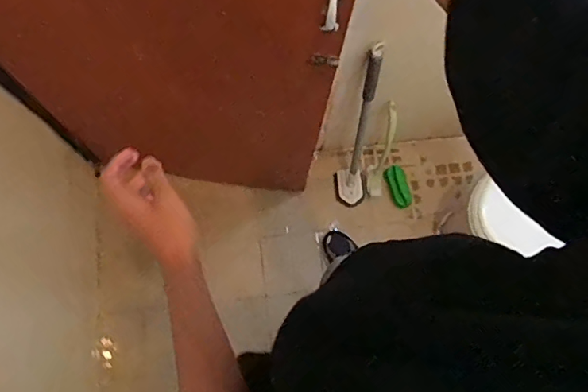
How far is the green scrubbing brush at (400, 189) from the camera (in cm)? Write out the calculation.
Edges: (390, 165), (406, 207)
Physical size across the line of sight ≈ 16.1 cm
Apparent size = √((406 - 390)² + (207 - 165)²) = 45 px
Focal length ≈ 480 px
Depth = focal length · physical size / apparent size = 480 · 16.1 / 45 = 171.7 cm
